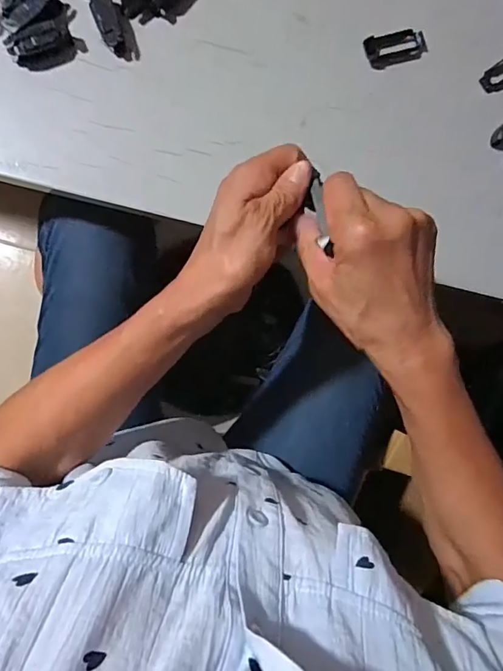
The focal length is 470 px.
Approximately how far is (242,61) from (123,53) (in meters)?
0.096

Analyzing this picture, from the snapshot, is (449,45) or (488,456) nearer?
(488,456)

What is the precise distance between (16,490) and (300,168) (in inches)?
9.93

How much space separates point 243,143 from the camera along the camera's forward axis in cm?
39.0

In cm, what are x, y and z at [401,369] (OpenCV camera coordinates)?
(9.2, 2.1, 28.9)

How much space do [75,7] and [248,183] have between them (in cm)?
23.4

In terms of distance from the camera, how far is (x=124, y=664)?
0.181 meters

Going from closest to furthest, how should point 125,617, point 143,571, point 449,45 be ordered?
point 125,617 → point 143,571 → point 449,45

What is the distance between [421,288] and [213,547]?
18.6 cm

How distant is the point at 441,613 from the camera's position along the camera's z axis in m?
0.278

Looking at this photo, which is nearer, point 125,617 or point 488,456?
point 125,617

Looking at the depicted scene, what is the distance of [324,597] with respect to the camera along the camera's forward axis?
232mm

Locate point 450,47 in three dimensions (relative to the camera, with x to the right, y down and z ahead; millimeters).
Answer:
(172, -250, 408)

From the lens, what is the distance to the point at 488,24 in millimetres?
410

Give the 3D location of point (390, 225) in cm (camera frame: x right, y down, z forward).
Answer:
(7.5, -5.9, 25.5)

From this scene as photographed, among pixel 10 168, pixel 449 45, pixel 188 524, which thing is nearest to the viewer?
pixel 188 524

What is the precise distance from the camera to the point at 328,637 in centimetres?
21.3

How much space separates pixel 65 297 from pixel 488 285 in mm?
388

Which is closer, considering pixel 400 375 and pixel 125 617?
pixel 125 617

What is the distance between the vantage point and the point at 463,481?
0.309 m

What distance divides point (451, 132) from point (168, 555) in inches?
15.82

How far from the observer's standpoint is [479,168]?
41.8 cm

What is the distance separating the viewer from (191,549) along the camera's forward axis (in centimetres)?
23.8
